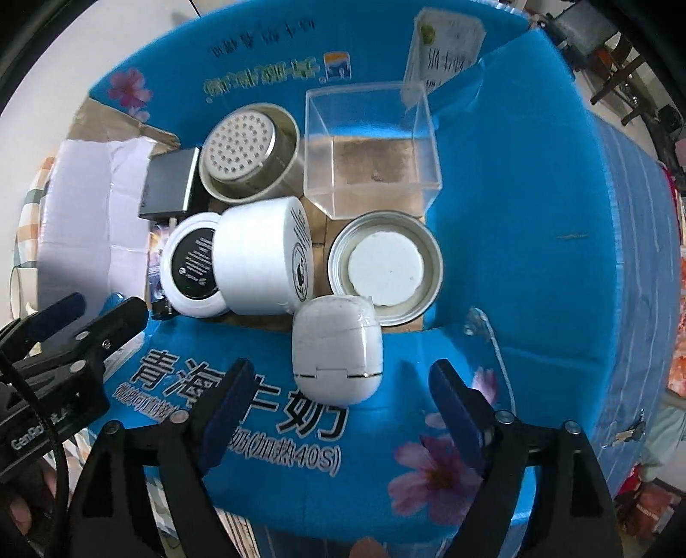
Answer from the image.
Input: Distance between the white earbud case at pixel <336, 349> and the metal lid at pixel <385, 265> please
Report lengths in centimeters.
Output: Roughly 5.5 cm.
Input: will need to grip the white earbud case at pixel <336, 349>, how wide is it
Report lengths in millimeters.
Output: Roughly 44 mm.
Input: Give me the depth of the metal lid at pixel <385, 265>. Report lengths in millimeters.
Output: Roughly 146 mm.
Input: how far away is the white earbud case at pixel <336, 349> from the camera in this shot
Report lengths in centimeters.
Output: Roughly 12.0 cm.
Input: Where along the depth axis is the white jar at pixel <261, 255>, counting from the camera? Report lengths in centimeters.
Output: Roughly 11.7 cm.
